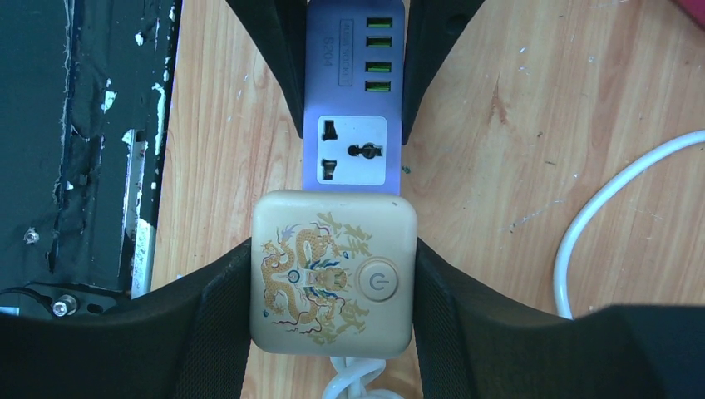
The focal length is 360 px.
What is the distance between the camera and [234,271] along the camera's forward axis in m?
0.11

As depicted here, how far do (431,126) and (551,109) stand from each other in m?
0.07

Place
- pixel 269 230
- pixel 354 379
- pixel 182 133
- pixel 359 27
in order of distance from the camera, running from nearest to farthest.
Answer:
pixel 269 230 → pixel 359 27 → pixel 354 379 → pixel 182 133

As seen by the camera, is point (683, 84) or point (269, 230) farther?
point (683, 84)

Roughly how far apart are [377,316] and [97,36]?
0.24 meters

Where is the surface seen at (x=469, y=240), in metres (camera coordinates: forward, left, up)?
(0.225, -0.075, -0.027)

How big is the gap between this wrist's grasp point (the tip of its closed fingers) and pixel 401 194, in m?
0.09

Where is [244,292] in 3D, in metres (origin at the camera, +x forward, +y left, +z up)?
(0.120, 0.035, -0.032)

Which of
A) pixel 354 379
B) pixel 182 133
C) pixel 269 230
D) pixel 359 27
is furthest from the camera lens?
pixel 182 133

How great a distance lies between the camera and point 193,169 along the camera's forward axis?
23.0 centimetres

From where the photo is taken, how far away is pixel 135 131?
231 mm

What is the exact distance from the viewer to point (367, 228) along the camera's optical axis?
0.383ft

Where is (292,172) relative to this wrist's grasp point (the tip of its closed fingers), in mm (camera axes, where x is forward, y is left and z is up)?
(78, 30, 35)

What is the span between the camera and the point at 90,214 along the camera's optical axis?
0.24 metres

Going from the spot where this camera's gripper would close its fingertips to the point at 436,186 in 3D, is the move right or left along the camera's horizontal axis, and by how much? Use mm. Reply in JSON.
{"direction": "right", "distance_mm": 60}

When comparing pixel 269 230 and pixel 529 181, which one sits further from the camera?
pixel 529 181

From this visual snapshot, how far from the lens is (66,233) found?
0.24 metres

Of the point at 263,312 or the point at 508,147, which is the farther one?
the point at 508,147

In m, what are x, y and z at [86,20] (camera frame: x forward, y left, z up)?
(0.223, 0.166, 0.112)

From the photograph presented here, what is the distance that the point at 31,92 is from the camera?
228mm

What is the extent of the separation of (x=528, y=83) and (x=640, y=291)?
14.8cm

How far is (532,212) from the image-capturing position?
0.724ft

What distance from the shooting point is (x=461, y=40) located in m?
0.21

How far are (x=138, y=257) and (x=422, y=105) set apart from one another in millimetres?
211

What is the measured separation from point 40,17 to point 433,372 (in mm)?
298

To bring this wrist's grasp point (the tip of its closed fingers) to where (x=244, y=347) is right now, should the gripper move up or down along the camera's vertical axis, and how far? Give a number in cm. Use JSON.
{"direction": "down", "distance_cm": 3.1}

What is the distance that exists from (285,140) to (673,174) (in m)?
0.24
